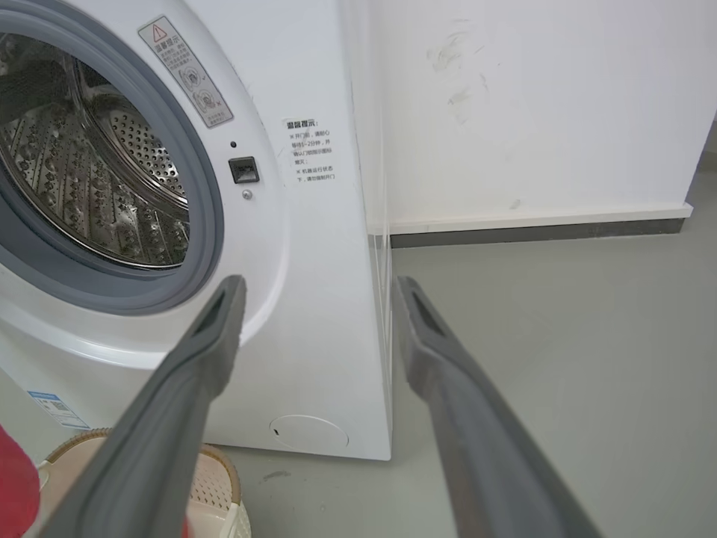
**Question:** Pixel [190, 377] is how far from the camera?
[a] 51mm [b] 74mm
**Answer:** b

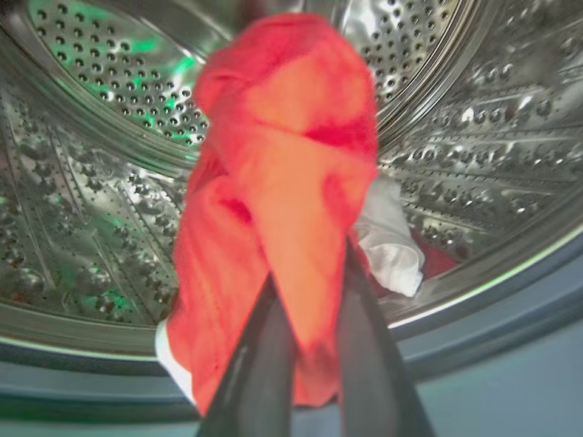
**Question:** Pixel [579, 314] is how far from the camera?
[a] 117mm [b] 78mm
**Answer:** a

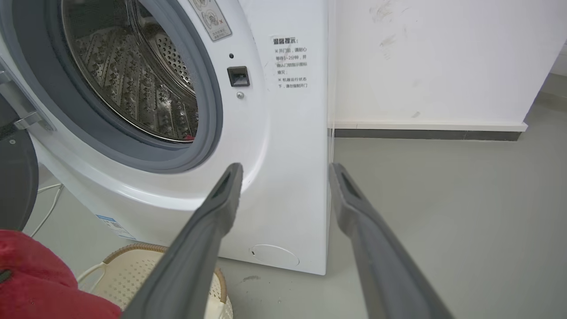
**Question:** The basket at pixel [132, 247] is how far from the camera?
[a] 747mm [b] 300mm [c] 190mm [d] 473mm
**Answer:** d

